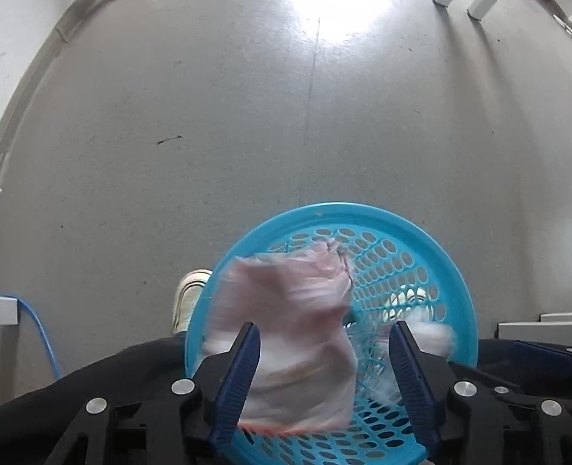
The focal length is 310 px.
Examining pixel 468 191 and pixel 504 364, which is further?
pixel 468 191

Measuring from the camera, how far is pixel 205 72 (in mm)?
580

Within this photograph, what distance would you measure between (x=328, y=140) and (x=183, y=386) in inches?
21.35

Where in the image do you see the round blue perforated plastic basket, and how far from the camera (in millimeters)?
[417,456], 212 millimeters

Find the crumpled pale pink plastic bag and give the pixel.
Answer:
(295, 340)

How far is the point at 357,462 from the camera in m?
0.235

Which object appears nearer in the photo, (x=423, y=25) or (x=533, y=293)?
(x=533, y=293)

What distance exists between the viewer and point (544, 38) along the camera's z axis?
875mm

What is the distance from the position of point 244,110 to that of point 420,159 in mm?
366

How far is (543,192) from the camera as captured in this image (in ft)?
1.997

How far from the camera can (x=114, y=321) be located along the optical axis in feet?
1.470

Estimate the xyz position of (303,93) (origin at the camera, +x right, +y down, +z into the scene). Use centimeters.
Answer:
(3.0, -28.5, 58.7)

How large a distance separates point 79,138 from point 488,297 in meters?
0.910

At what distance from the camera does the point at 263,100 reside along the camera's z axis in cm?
57.3

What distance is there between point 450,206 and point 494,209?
13.2 cm

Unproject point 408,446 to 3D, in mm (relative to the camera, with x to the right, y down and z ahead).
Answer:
(114, 209, 230)

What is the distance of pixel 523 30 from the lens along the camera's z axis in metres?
0.839

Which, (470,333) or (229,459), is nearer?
(229,459)

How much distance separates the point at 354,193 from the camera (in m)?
0.543
